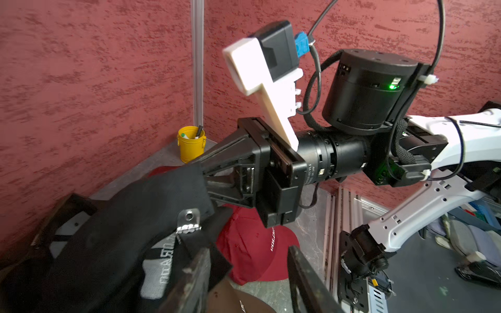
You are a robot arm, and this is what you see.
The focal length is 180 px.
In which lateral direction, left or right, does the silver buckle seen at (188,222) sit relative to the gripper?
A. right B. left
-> B
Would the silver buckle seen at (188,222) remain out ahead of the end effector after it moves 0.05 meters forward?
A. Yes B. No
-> B
